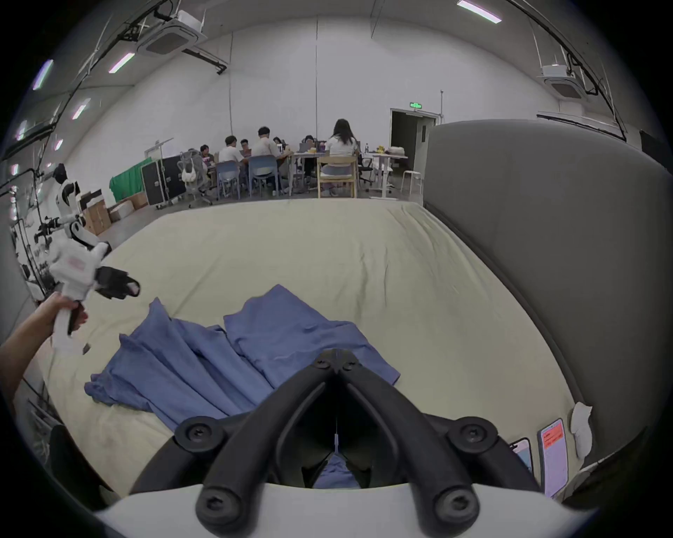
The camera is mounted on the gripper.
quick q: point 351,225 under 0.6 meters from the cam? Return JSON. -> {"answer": false}
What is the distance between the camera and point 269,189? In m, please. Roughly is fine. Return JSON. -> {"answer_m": 3.49}
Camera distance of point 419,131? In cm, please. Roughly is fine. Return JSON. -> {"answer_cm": 506}
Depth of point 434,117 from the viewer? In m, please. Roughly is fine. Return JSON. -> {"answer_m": 4.29}
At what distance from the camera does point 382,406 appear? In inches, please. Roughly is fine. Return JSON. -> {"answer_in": 3}
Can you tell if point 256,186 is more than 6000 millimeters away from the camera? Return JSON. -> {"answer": false}
